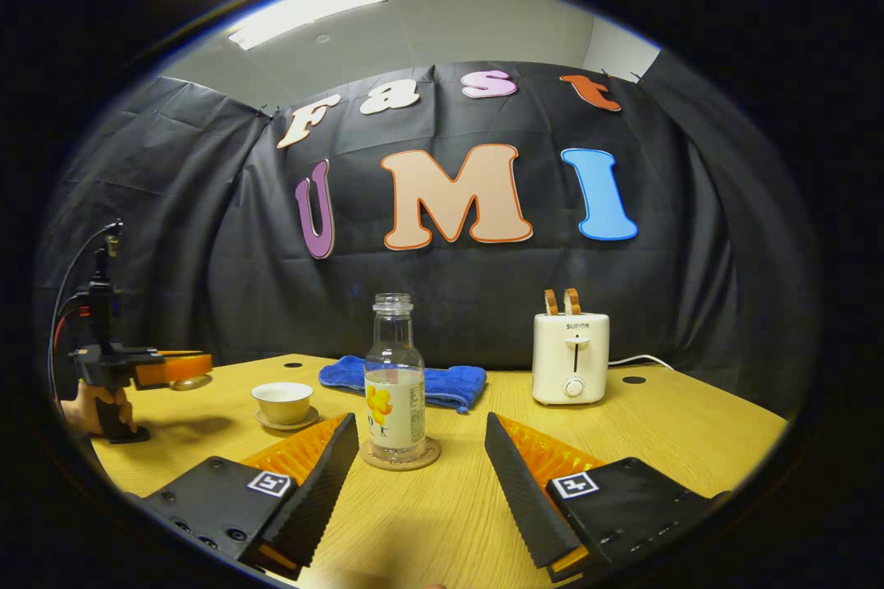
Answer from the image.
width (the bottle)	0.059 m
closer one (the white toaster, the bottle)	The bottle
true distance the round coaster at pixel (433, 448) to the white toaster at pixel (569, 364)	0.251 m
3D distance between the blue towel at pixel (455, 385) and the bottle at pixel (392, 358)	0.241 m
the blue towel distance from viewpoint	0.450 m
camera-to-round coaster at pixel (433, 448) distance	0.283 m
